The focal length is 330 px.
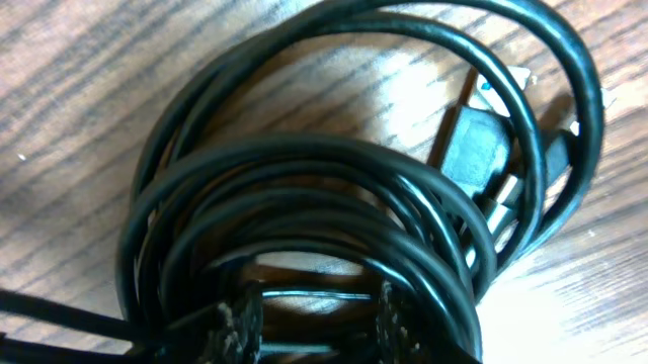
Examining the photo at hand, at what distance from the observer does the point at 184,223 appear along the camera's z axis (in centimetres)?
8.8

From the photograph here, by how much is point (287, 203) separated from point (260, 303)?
0.098ft

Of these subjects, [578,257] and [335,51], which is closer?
[335,51]

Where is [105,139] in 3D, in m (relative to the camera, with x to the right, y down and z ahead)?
(-0.059, -0.012, 0.087)

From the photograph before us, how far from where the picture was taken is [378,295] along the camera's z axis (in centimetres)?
10.4

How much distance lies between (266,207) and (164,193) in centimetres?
2.5

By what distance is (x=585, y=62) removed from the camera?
7.2 centimetres

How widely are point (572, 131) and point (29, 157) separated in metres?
0.146

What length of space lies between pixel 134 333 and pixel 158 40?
74mm

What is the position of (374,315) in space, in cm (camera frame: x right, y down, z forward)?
(1.6, 4.4, 10.9)

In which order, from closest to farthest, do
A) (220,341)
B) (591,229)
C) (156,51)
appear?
(220,341)
(156,51)
(591,229)

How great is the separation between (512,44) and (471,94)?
0.017 meters

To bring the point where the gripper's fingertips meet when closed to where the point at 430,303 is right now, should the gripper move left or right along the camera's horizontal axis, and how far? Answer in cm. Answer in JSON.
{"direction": "right", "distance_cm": 2.9}

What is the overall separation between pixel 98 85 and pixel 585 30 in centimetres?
12.9

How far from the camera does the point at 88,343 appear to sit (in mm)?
106

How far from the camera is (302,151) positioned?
0.078 m

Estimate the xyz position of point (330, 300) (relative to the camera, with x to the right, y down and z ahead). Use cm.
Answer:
(0.2, 3.9, 10.7)

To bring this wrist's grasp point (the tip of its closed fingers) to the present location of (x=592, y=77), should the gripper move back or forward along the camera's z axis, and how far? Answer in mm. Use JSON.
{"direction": "back", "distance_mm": 22}

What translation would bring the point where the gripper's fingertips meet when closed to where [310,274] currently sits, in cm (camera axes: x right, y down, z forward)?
(-0.4, -0.5, 0.9)

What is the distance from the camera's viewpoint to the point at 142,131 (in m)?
0.087

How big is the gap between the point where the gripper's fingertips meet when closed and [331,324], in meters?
0.020

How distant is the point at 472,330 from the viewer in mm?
88

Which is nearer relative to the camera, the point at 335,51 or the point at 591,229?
the point at 335,51

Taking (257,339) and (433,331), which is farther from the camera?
(257,339)

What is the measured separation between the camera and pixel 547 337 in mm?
119

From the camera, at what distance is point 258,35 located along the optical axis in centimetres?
8.0

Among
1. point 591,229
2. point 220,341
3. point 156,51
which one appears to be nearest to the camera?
point 220,341
